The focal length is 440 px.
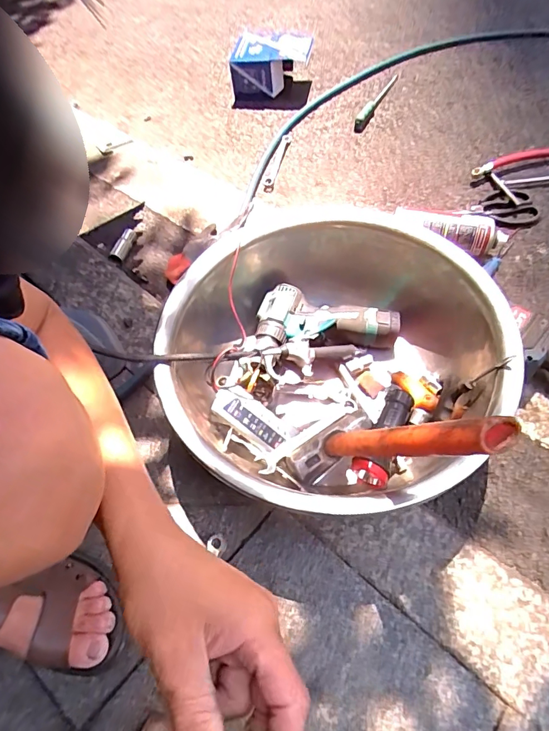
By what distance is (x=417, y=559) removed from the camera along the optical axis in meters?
0.512

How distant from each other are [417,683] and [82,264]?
29.63 inches

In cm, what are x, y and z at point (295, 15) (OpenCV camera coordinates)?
(6.4, -108.0, 135.8)

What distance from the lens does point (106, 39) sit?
1289 millimetres

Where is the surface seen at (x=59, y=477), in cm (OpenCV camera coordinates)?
(-8.2, 4.3, 16.8)

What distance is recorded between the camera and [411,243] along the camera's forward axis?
59.6cm

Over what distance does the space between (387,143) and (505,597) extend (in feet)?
2.919

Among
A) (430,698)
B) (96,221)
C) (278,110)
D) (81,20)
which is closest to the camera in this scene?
(430,698)

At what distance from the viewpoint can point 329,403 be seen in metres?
0.622

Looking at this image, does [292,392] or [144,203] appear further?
[144,203]

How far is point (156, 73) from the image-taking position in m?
1.206

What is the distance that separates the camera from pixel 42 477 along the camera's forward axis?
16.0cm

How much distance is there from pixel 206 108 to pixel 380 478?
3.248 feet

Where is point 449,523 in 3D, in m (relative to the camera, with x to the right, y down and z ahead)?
(0.212, 0.192, 0.534)

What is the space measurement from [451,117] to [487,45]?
415 mm

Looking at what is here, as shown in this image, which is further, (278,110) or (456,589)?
(278,110)

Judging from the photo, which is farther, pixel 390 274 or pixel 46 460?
pixel 390 274

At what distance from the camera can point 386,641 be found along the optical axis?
46.8cm

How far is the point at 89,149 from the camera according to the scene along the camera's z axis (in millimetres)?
1016

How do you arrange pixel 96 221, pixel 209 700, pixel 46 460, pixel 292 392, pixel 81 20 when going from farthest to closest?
pixel 81 20 → pixel 96 221 → pixel 292 392 → pixel 209 700 → pixel 46 460

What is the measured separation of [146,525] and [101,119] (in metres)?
1.171

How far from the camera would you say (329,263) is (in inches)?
26.17

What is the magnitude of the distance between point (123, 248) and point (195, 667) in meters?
0.732
